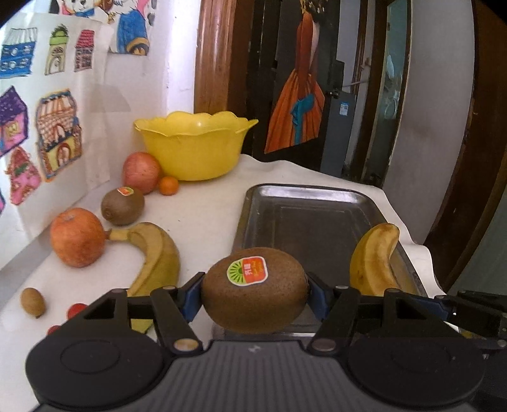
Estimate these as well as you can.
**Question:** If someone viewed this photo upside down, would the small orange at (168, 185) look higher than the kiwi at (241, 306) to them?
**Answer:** no

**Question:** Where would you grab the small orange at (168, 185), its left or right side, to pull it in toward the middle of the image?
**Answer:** right

